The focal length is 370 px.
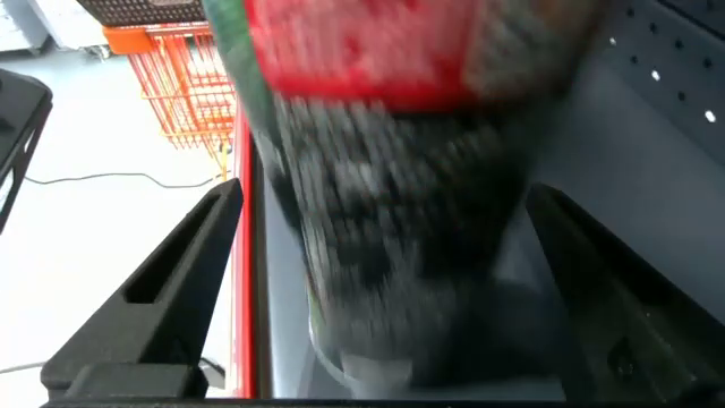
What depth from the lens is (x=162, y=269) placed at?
0.273ft

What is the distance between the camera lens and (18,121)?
1.219ft

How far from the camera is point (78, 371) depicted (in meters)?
0.06

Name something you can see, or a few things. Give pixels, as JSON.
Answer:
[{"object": "orange cart", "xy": [181, 79]}]
